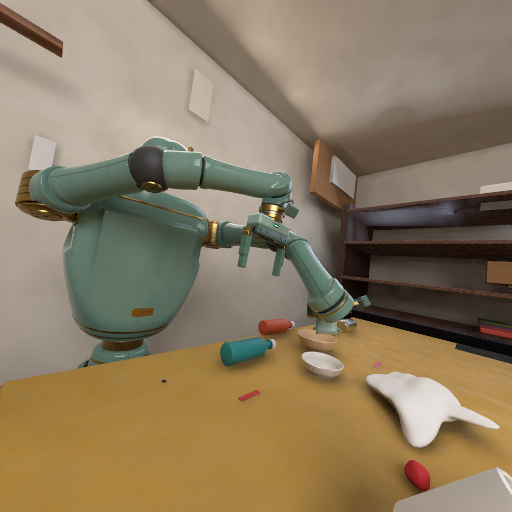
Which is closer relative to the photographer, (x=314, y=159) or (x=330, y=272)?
(x=314, y=159)

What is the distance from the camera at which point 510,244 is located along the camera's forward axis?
4.415ft

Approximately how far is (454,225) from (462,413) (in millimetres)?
2482

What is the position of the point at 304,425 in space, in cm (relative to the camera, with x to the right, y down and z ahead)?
(8.2, 28.6, 35.0)

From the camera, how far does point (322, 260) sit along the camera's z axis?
2768 mm

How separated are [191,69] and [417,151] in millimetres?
2373

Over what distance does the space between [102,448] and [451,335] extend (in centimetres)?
146.2

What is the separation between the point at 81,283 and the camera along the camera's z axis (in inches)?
21.71

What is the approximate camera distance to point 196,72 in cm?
143.3

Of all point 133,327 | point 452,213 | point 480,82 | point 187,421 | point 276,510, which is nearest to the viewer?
point 276,510

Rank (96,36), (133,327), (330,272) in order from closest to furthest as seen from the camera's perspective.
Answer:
(133,327) < (96,36) < (330,272)

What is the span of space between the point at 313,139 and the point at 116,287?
2419 millimetres

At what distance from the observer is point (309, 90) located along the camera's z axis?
66.53 inches

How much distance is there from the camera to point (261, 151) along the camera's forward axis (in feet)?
6.284

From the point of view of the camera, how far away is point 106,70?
1109 mm

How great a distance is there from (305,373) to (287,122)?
2.263 metres

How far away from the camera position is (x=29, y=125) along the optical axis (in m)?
0.929

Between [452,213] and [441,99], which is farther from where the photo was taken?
[452,213]

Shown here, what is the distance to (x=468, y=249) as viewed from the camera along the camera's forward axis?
5.411ft

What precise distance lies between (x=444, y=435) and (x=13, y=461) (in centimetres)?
63.1

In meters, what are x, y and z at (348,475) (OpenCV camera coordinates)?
(0.121, 0.286, 0.271)

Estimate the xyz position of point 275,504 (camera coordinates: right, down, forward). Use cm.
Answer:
(2.1, 27.1, 22.7)

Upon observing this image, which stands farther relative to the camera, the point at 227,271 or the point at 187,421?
the point at 227,271
